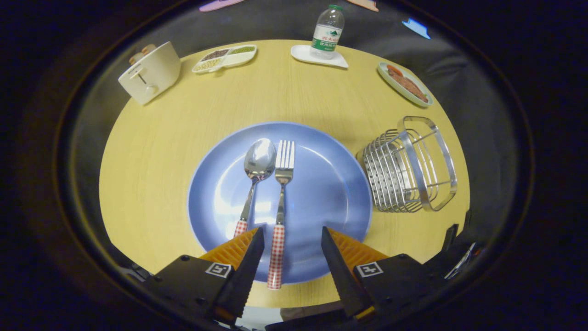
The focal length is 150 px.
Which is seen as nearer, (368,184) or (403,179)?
(368,184)

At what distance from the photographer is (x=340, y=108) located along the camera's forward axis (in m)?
0.23

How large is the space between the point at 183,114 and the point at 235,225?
0.24 m

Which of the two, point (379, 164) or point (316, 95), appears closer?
point (379, 164)

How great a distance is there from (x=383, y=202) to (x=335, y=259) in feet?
0.35

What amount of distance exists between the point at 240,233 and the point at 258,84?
0.28 meters

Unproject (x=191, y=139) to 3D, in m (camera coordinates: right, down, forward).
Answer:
(-0.165, -0.058, 0.189)

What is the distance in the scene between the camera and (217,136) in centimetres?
19.6

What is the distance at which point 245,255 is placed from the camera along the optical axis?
91 mm

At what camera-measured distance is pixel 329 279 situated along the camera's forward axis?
0.479ft

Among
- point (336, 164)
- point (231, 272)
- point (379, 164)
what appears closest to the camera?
point (231, 272)

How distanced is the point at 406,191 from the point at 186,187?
326mm

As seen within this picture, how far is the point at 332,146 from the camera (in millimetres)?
179

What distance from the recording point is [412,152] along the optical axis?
10.0 centimetres

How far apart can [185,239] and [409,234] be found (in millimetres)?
351

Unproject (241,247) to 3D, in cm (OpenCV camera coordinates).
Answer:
(-4.5, 7.0, 10.2)

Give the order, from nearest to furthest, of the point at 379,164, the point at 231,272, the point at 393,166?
the point at 231,272 < the point at 393,166 < the point at 379,164

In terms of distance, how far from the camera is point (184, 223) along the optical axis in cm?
15.7

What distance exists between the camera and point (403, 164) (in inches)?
7.97

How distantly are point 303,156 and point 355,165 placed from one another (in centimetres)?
6.6

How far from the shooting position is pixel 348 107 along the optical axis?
0.777 ft

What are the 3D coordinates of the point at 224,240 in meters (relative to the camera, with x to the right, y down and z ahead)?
(-0.086, 0.094, 0.149)

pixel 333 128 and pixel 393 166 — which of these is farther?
pixel 333 128
